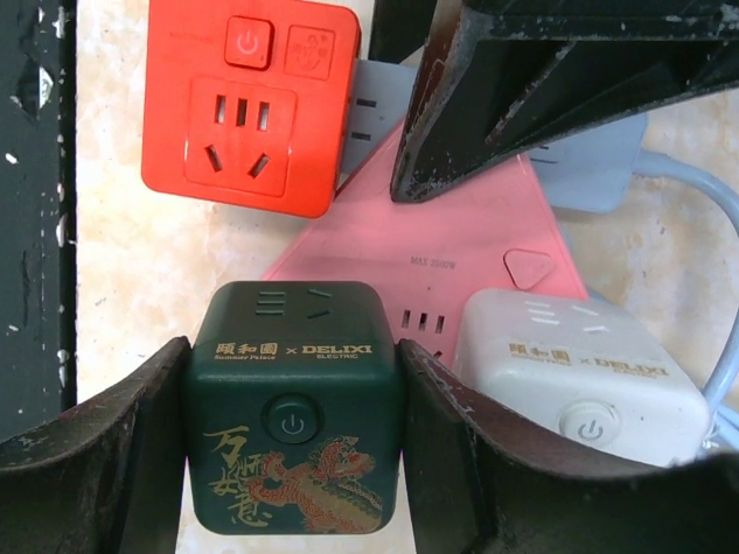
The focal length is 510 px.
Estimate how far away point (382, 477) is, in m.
0.130
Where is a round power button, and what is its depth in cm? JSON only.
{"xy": [590, 419], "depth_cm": 13.0}
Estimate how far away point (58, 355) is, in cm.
23.7
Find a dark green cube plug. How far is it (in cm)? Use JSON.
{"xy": [293, 390], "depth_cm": 11.9}
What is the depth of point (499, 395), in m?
0.133
